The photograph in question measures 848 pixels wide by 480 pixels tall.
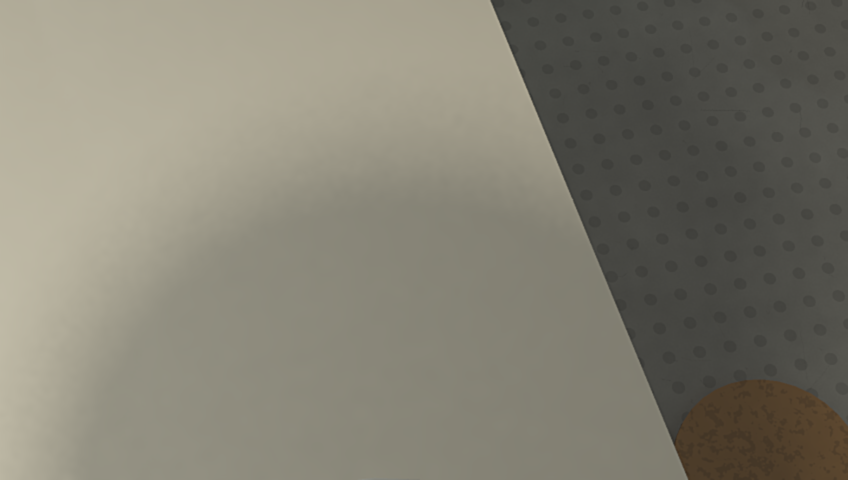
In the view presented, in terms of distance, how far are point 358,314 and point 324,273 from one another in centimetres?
1.0

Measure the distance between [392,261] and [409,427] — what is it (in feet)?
0.105

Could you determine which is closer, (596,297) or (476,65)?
(596,297)

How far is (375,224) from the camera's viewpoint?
0.843 feet

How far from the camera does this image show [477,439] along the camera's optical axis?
0.239 m

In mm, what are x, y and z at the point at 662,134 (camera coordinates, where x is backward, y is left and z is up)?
(-769, -133, 59)

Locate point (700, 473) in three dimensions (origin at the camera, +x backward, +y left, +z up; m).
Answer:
(-0.676, -0.135, -0.114)

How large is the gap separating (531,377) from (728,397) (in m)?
0.473

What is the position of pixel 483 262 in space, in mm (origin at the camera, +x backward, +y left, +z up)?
(-255, -11, -4)

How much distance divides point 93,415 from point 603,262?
0.517 metres

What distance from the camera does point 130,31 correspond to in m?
0.273

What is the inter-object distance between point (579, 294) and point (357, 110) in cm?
5.6

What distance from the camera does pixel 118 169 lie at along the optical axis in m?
0.259

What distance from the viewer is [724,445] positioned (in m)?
0.684

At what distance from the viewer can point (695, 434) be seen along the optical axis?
685 mm

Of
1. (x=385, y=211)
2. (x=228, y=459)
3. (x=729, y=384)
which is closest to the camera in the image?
(x=228, y=459)

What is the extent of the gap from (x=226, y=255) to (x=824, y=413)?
1.671 ft

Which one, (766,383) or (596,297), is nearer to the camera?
(596,297)

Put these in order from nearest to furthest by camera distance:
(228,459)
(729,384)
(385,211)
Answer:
1. (228,459)
2. (385,211)
3. (729,384)

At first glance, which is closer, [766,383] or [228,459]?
[228,459]

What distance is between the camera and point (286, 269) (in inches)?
9.91

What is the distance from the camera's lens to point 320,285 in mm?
251

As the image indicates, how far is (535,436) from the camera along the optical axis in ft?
0.787
